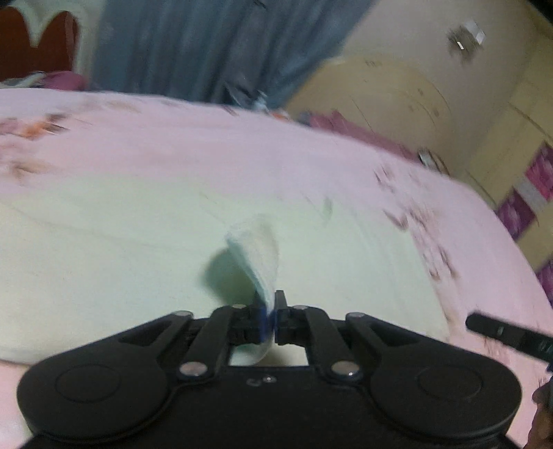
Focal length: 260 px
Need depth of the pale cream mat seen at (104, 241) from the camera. 14.4 cm from the camera.
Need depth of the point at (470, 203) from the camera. 56.6 cm from the camera.
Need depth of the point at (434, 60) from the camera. 124.2 cm from the camera.
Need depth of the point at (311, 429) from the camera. 4.1 cm from the camera.
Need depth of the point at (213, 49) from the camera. 103.3 cm from the camera.
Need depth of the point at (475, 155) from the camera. 194.3 cm from the camera.
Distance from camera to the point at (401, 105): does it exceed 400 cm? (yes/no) no
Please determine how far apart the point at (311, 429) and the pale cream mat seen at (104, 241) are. Best guess: 16.0 cm.
